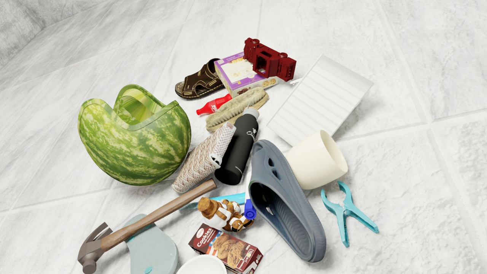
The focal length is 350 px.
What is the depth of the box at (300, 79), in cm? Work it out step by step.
Edge pixels: (292, 80), (357, 92)
Real size across the view ≈ 15.9 cm
Size in the image = √((357 - 292)² + (92 - 80)²) = 66 px
Distance = focal length × real size / size in the image = 350 × 15.9 / 66 = 84.3 cm
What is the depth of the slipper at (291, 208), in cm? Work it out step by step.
Edge pixels: (254, 143), (318, 261)
Real size across the view ≈ 24.7 cm
Size in the image = √((318 - 254)² + (261 - 143)²) = 134 px
Distance = focal length × real size / size in the image = 350 × 24.7 / 134 = 64.5 cm
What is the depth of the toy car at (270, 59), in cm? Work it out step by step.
Edge pixels: (243, 49), (293, 74)
Real size across the view ≈ 15.3 cm
Size in the image = √((293 - 243)² + (74 - 49)²) = 56 px
Distance = focal length × real size / size in the image = 350 × 15.3 / 56 = 95.6 cm
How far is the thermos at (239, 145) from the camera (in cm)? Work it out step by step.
Edge pixels: (255, 108), (225, 184)
Real size across the view ≈ 19.7 cm
Size in the image = √((255 - 225)² + (184 - 108)²) = 82 px
Distance = focal length × real size / size in the image = 350 × 19.7 / 82 = 84.1 cm
